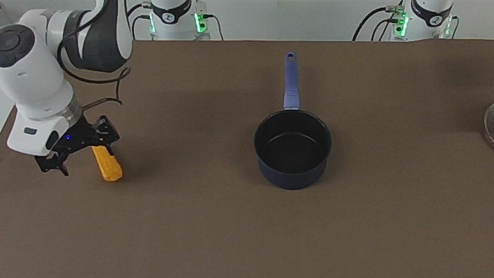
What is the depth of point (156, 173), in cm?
98.5
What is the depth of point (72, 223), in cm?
91.0
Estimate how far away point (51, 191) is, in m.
0.953
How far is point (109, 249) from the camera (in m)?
0.878
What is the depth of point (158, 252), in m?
0.877
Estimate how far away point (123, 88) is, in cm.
113.3
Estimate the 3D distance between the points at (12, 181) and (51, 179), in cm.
8.6
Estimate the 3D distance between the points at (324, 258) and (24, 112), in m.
0.603
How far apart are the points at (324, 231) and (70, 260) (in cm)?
52.0
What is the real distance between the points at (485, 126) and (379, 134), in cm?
26.4
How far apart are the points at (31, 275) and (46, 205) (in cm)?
15.0
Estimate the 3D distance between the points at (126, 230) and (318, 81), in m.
0.593
